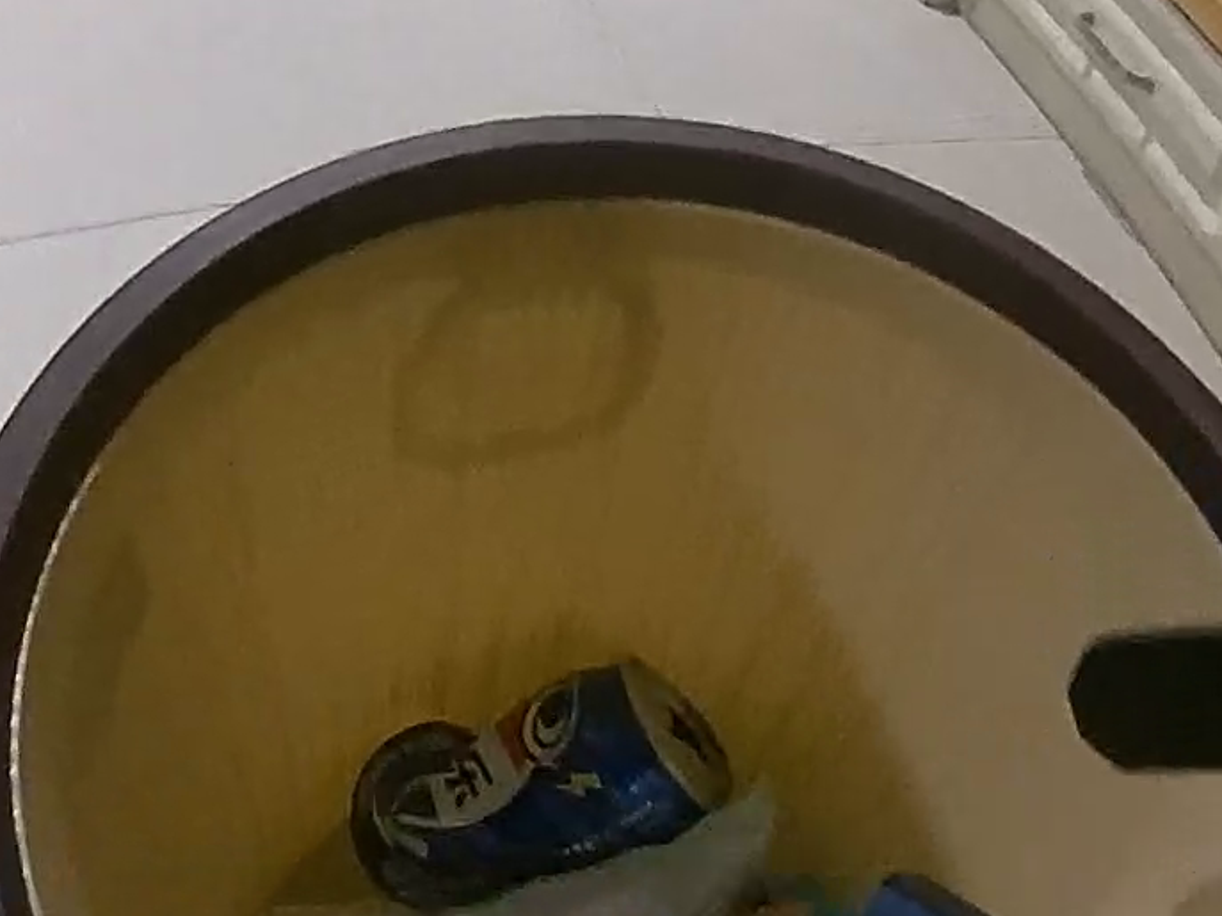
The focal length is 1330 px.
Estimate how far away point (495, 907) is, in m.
0.392
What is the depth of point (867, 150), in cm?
108.2
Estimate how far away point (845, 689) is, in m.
0.371
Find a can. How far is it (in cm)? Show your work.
Location: (600, 769)
Edges: (352, 843), (711, 727)
Apparent size = √((711 - 352)² + (843 - 727)²) = 377 px
True size ≈ 11.7 cm
Depth = focal length · true size / apparent size = 1330 · 11.7 / 377 = 41.3 cm
